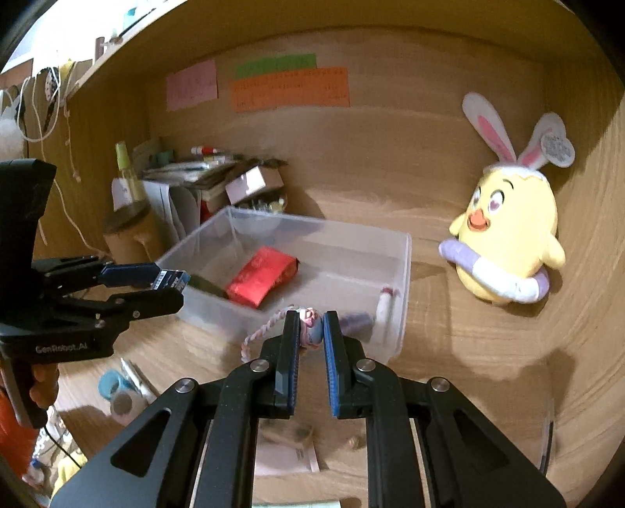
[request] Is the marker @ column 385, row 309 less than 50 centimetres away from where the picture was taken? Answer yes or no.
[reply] yes
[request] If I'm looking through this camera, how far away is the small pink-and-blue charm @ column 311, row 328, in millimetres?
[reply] roughly 110 millimetres
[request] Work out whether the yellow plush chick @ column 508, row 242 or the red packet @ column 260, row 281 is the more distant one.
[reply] the red packet
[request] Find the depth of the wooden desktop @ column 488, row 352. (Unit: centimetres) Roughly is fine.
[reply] roughly 20 centimetres
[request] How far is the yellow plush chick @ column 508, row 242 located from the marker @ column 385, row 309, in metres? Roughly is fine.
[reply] roughly 0.16 metres
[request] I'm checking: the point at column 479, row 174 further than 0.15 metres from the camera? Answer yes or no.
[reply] yes
